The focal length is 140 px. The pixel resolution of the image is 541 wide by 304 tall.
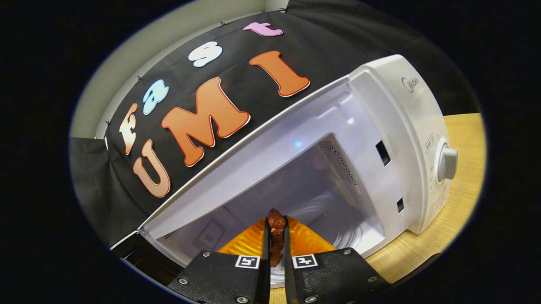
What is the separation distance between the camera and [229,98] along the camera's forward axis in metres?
0.50

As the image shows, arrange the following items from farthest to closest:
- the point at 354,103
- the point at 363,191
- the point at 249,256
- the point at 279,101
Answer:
the point at 279,101 → the point at 363,191 → the point at 354,103 → the point at 249,256

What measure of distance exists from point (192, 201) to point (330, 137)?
0.375 ft

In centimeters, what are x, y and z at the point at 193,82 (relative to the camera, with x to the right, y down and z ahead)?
(-36.0, -37.0, 50.4)

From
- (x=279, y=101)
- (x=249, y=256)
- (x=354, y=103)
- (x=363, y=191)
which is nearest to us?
(x=249, y=256)

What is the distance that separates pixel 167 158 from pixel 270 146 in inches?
25.29

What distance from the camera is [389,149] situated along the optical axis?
0.262 ft

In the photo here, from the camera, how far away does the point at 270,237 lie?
0.10m

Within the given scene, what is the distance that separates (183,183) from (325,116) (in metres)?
0.64

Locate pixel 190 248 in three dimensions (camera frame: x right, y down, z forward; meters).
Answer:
(-0.150, 0.197, 0.163)

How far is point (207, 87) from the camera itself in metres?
0.50

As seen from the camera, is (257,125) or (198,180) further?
(257,125)

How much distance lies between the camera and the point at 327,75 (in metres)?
0.49

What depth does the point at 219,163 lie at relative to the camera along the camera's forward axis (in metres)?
0.08

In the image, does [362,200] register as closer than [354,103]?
No

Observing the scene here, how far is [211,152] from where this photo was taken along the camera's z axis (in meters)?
0.52

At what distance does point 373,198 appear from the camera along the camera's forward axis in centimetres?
9.4

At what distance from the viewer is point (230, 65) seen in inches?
19.61

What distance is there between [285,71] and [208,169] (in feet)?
1.91

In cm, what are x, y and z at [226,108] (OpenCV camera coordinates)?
(-17.4, -19.4, 50.6)

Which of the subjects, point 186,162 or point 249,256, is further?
point 186,162

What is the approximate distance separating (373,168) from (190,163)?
1.971 feet
